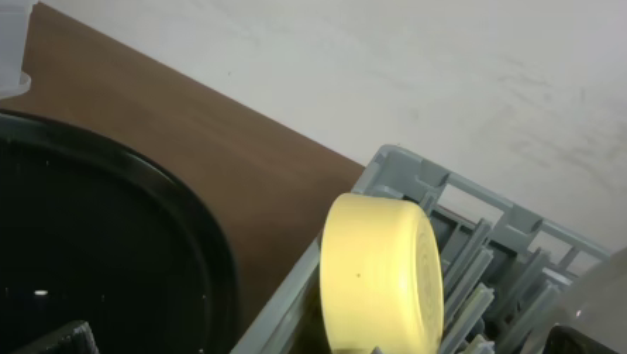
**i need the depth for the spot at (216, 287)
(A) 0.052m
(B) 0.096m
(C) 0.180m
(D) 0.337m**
(D) 0.337m

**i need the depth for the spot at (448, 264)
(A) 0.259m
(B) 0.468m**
(B) 0.468m

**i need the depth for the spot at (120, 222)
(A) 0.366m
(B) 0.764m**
(A) 0.366m

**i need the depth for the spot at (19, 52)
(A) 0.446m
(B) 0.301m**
(A) 0.446m

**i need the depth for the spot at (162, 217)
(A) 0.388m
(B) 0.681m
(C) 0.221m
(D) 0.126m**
(A) 0.388m

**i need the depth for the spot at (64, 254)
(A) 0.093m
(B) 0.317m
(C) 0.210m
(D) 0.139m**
(B) 0.317m

